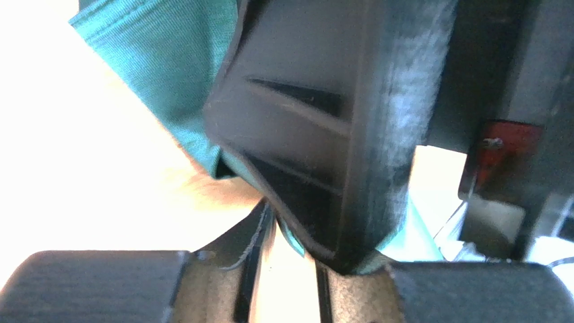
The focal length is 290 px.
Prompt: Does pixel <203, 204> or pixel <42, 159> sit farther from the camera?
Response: pixel <203, 204>

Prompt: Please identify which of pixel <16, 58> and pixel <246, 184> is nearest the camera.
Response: pixel <16, 58>

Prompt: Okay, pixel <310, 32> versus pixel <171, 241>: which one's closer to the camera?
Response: pixel <310, 32>

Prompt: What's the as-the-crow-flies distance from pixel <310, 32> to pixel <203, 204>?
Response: 10.0 cm

